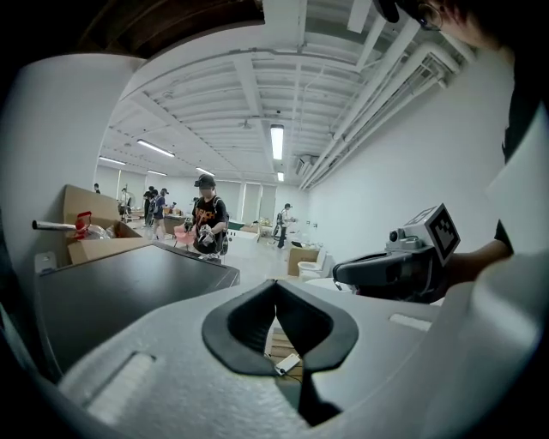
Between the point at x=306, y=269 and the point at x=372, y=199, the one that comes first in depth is the point at x=372, y=199.
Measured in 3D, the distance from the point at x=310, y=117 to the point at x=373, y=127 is 3.3 ft.
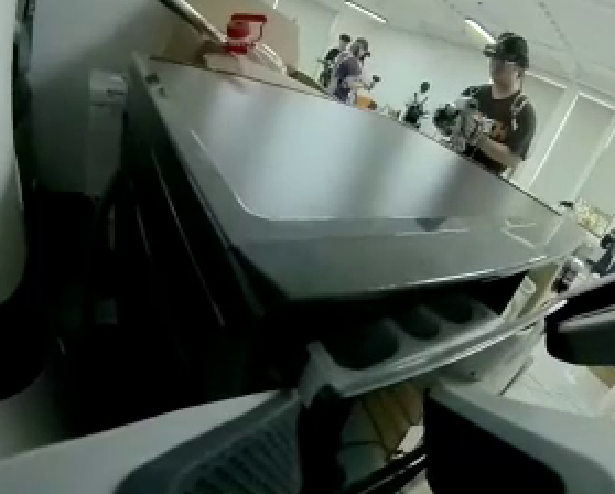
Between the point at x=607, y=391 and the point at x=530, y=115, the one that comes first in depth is the point at x=530, y=115.
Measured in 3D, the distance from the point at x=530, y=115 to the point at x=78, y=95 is 7.1 ft.
